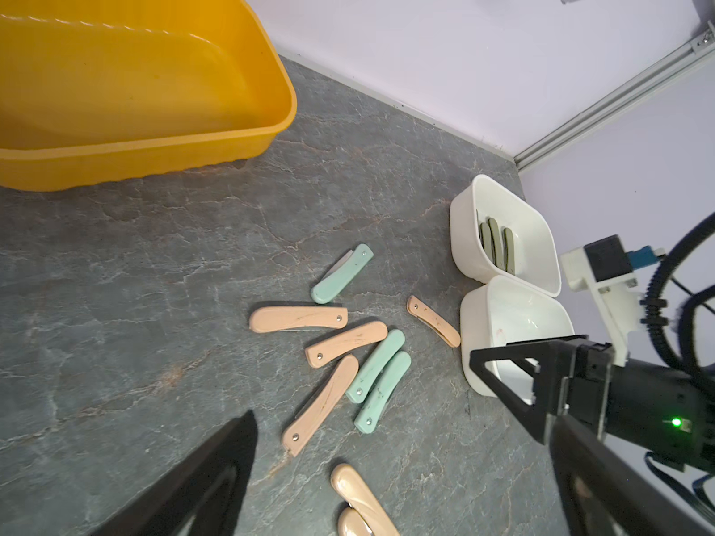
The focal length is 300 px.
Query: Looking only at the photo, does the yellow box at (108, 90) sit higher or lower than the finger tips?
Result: Higher.
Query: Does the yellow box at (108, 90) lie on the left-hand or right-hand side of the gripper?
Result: Left.
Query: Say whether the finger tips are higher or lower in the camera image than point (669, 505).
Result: Higher.
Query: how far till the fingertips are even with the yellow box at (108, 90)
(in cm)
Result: Around 23.8 centimeters.
